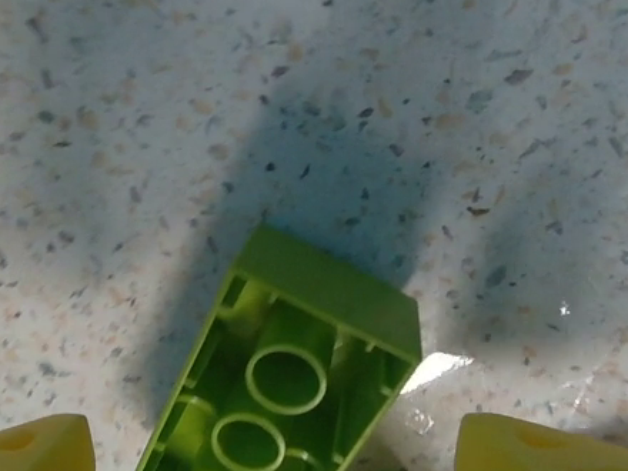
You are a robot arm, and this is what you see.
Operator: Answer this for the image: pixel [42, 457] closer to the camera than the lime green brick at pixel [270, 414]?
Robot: yes
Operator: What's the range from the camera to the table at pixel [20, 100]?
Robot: 101 mm
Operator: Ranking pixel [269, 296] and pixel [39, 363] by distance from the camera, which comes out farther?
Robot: pixel [39, 363]
